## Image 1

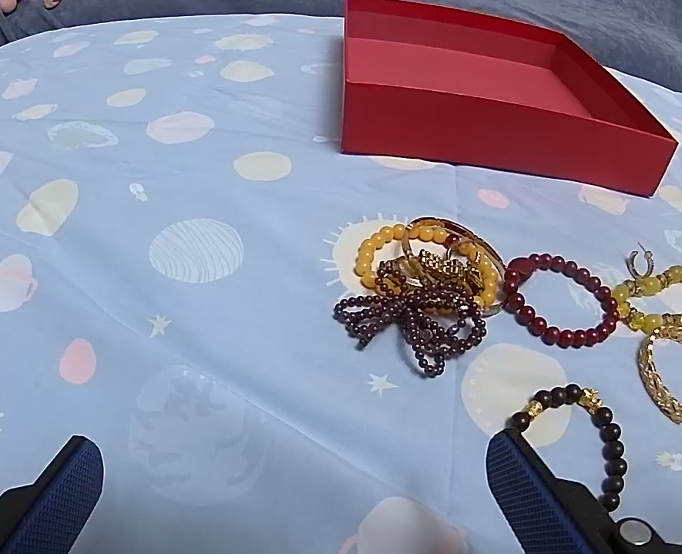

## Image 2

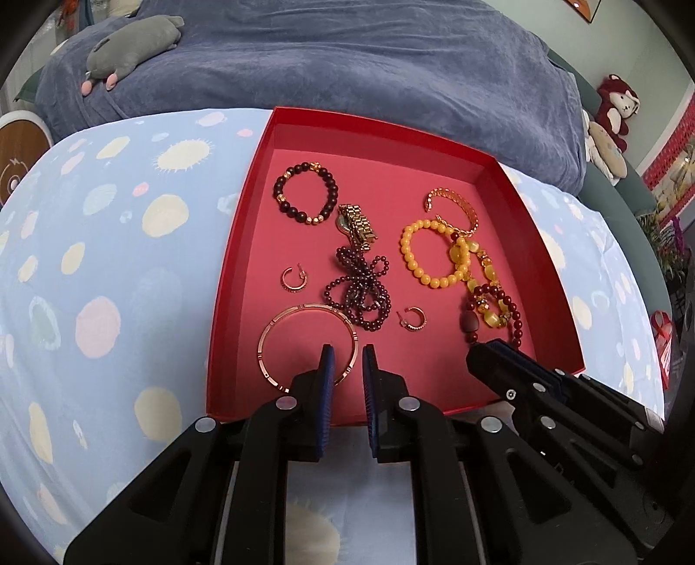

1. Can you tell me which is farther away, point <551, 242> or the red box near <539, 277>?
Point <551, 242>
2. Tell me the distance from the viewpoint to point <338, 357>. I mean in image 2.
6.0in
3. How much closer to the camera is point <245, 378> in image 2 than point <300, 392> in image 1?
1.5in
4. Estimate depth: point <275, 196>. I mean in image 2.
8.0in
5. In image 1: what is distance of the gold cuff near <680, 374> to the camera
7.5in
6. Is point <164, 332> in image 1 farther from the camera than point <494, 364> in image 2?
Yes
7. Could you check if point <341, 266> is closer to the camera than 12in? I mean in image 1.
Yes
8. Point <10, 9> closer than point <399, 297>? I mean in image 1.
No
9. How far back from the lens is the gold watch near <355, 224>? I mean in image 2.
7.7in
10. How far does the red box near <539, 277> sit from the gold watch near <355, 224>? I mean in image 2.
6.5in
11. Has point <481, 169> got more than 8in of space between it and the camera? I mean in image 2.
Yes
